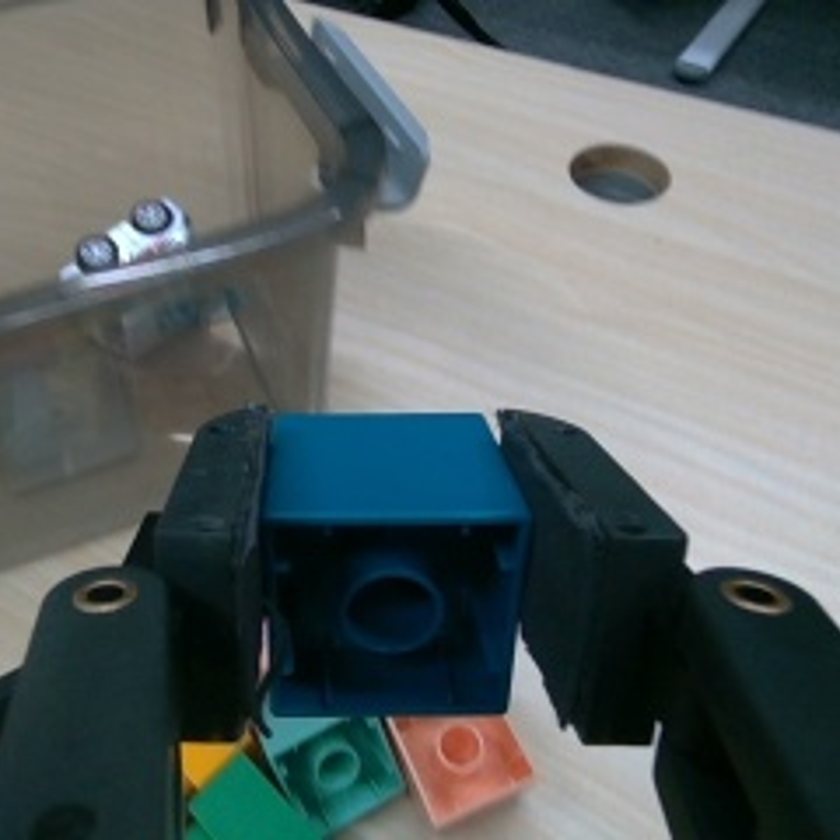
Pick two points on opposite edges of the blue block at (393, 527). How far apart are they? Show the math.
Actual size ≈ 4.0 cm
Opposite edges: (393, 418), (393, 712)
Apparent size = 712 - 418 = 294 px
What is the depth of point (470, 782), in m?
0.204
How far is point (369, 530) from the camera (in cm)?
9.2
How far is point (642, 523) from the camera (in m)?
0.073
